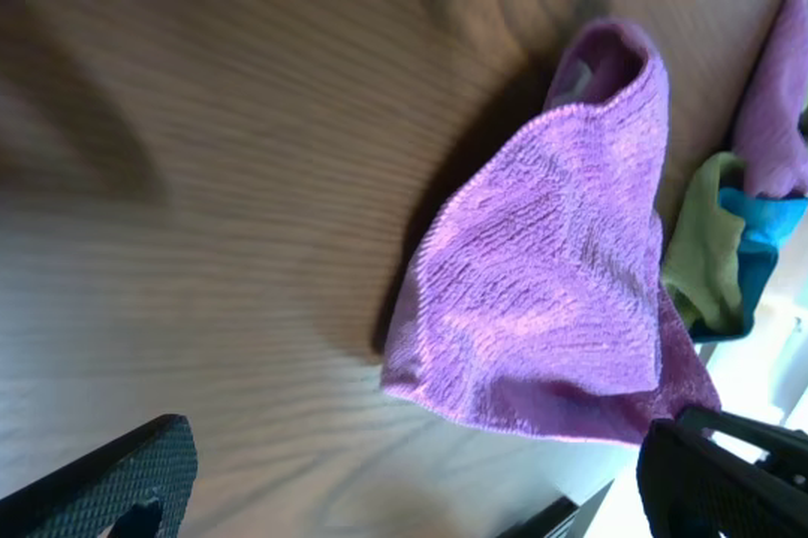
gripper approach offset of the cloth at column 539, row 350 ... 14.6 cm
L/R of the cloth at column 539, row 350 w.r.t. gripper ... right
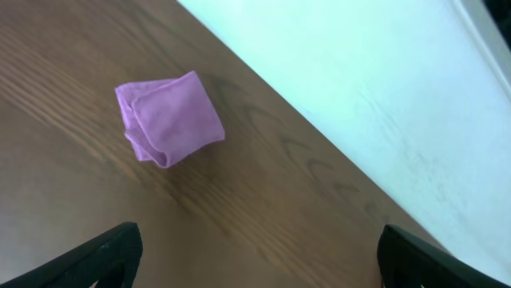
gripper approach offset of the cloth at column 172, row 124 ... 31.7 cm
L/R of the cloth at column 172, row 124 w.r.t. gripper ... left
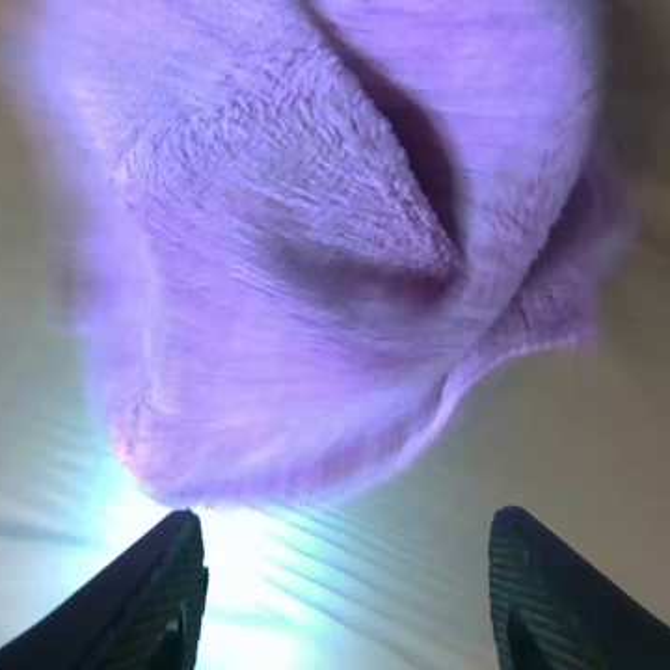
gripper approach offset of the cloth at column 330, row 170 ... 14.5 cm
